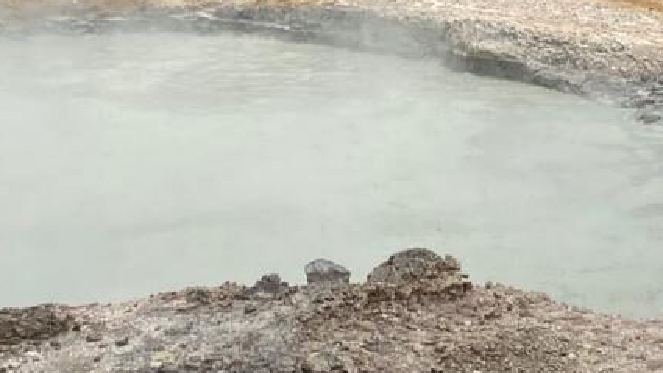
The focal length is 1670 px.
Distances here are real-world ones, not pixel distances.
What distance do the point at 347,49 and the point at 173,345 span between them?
347 inches

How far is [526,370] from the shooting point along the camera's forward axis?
606 cm

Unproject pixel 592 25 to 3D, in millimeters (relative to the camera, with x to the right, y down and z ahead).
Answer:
(2211, -1364, 14086)

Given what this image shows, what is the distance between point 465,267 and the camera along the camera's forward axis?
8256 mm

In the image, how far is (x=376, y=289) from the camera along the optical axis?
6866 mm

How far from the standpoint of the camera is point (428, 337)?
20.9 ft

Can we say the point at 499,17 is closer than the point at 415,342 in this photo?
No

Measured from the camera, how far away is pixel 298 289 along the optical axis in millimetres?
7079

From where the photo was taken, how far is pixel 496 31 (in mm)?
13948

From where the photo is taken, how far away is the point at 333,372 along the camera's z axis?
596cm

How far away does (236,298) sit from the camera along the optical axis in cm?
700

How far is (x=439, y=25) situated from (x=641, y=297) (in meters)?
7.05

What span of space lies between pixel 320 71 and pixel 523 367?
810 cm

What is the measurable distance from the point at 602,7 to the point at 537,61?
2310 mm

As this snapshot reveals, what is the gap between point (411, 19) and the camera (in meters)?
14.9

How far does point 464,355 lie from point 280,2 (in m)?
10.5

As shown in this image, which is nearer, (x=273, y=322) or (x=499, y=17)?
(x=273, y=322)

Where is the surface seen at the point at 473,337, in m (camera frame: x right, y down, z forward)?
(0.54, 0.57, 6.36)

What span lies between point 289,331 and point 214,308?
0.57 m

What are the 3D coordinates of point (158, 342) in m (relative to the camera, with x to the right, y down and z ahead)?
(-0.66, 0.60, 6.54)
